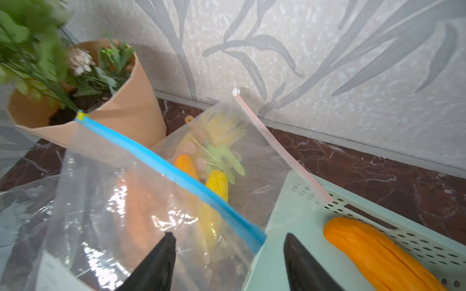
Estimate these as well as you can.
Work out how far the gripper fingertips are from the blue zipper strip. 0.175 m in a straight line.
